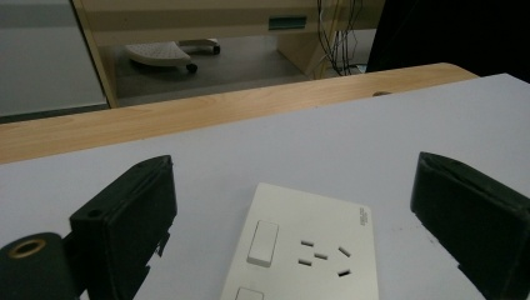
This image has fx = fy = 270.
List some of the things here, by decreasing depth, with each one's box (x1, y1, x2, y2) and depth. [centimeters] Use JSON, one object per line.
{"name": "black cable", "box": [318, 0, 338, 71], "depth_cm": 152.3}
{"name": "black cable", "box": [342, 0, 364, 75], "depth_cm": 148.9}
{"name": "white wall socket", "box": [221, 184, 379, 300], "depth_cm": 16.6}

